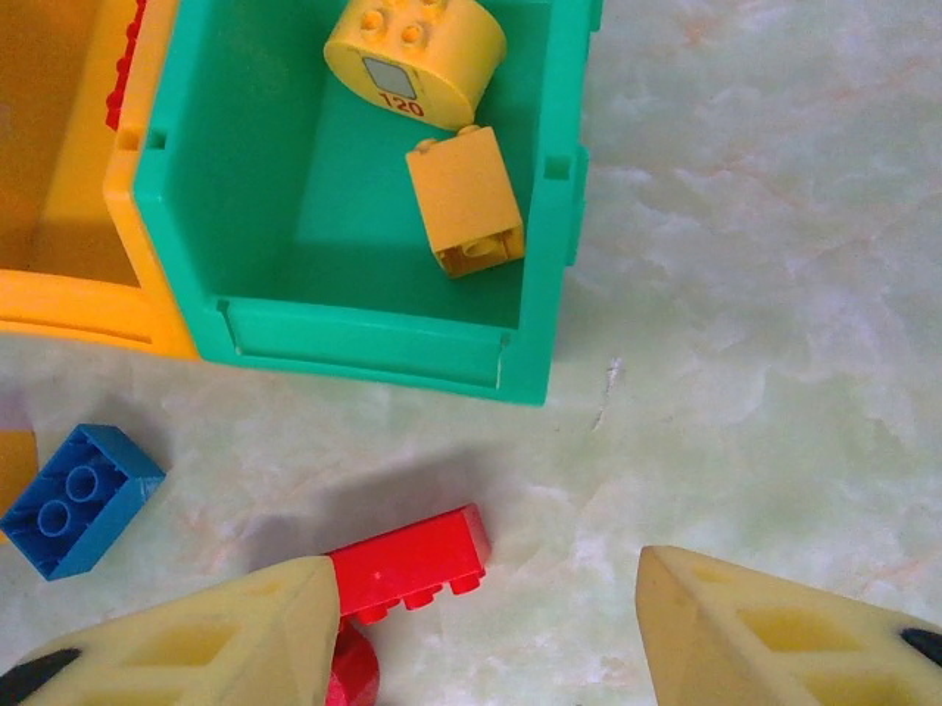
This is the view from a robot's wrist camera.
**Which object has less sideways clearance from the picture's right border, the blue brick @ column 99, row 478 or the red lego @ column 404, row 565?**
The red lego

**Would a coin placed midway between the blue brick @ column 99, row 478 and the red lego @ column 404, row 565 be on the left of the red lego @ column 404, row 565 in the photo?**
Yes

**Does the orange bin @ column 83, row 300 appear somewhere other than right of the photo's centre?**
Yes

